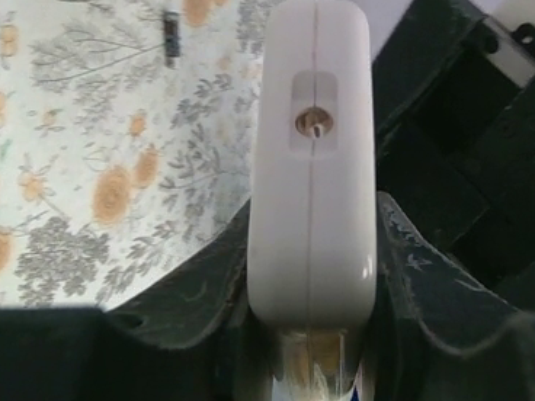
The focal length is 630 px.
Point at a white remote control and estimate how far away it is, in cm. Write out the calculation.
Position in the image: (313, 159)
Endpoints: (249, 231), (375, 231)
Apparent size = 375 - 249 = 126 px
Actual size ≈ 1.7 cm
Distance from the camera = focal length · actual size / apparent size = 630 · 1.7 / 126 = 8.5 cm
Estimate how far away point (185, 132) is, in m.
0.515
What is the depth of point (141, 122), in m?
0.454
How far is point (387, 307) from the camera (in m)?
0.086
